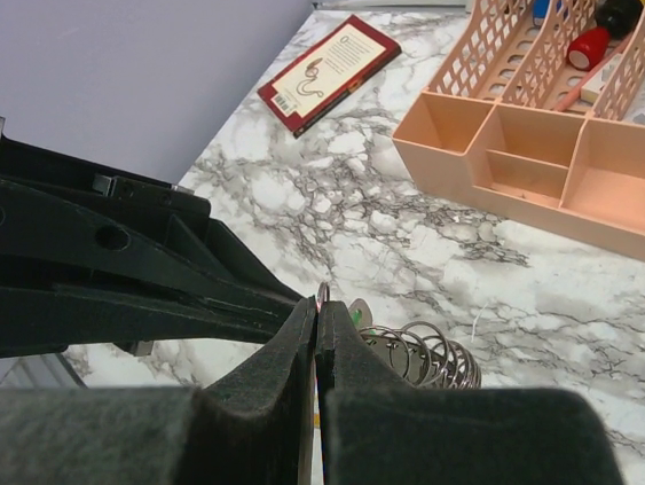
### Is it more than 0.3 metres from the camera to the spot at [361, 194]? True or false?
True

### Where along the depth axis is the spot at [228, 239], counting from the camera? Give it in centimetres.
~20.0 centimetres

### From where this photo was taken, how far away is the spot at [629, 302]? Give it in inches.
~13.9 inches

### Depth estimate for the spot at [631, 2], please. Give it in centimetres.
~45.1 centimetres

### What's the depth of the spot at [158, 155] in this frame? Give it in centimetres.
~75.2 centimetres

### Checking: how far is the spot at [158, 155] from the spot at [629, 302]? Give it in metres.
~0.681 metres

